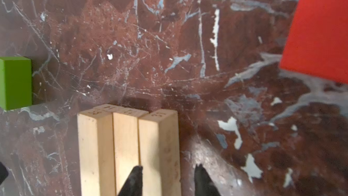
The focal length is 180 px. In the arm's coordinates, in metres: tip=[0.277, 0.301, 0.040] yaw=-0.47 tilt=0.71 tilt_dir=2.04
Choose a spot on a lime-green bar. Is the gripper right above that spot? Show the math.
Lime-green bar: pixel (14, 82)
Spot straight below the gripper: (189, 151)
Error right in the image: about -0.233 m
Error up in the image: about 0.032 m
Image right, in the arm's axes = (cos(yaw), sin(yaw)) = (cos(-0.47), sin(-0.47)) = (0.892, -0.453)
Image up, in the arm's axes = (-sin(yaw), cos(yaw)) = (0.453, 0.892)
Move = error right * image right + error up * image up = -0.233 * (0.892, -0.453) + 0.032 * (0.453, 0.892) = (-0.193, 0.134) m
Target = tip + move = (0.277, 0.301) + (-0.193, 0.134) = (0.084, 0.435) m
Distance to move = sqrt((-0.193)^2 + 0.134^2) = 0.235 m
Lined up (within 0.02 m)? 0.235 >= 0.02, so no
